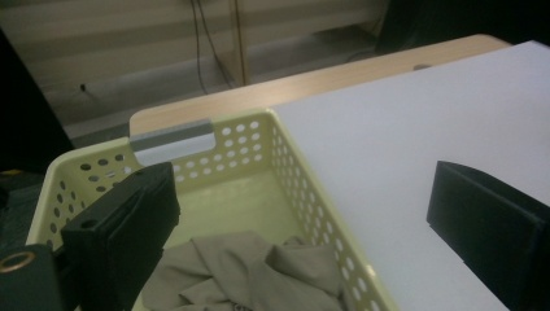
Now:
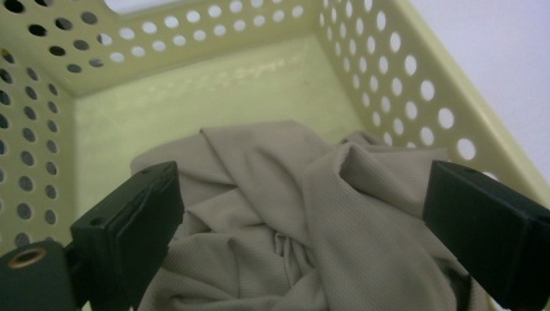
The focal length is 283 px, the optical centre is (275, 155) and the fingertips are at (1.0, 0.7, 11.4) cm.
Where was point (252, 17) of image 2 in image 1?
[228, 162]
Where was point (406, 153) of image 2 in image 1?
[310, 249]
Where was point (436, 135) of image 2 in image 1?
[329, 237]
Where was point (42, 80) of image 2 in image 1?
[77, 199]
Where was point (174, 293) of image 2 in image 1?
out of view
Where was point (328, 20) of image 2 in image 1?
[276, 163]
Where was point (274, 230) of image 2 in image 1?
[234, 303]
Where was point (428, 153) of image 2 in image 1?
[323, 248]
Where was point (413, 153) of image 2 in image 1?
[313, 248]
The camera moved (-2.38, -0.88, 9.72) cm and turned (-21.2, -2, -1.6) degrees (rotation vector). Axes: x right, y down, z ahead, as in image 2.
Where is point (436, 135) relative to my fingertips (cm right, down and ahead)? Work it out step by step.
Same point in image 1: (329, 237)
Lens distortion: small
With the camera's turn undone = (329, 237) rotated by (21.2, 2, 1.6) degrees = (336, 132)
Parallax in x = 336 - 436 = -100 px
Pixels from centre = 336 - 275 = 61 px
Depth = (focal length × move right - pixels from centre × move ahead) / parallax = (283 × (-2.38) - 61 × 9.72) / (-100) = (-673.54 - 592.92) / (-100) = -1266.46 / (-100) = 12.7 cm
Right of the camera = (x - centre x) × depth / focal length = (436 - 275) × 12.7 / 283 = 7.2 cm
Down from the camera = (y - centre y) × depth / focal length = (135 - 155) × 12.7 / 283 = -0.9 cm
Offset = (right, down, depth) - fingertips = (7.2, -0.9, 12.7) - (1.0, 0.7, 11.4) = (6.2, -1.6, 1.3) cm
Between the fingers? no
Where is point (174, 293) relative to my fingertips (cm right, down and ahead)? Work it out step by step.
Same point in image 1: out of view, so can't triangulate
Depth ≈ 11.6 cm
Right of the camera = (x - centre x) × depth / focal length = (174 - 275) × 11.6 / 283 = -4.1 cm
Down from the camera = (y - centre y) × depth / focal length = (293 - 155) × 11.6 / 283 = 5.7 cm
Offset = (right, down, depth) - fingertips = (-4.1, 5.7, 11.6) - (1.0, 0.7, 11.4) = (-5.1, 5.0, 0.2) cm
Between the fingers? no
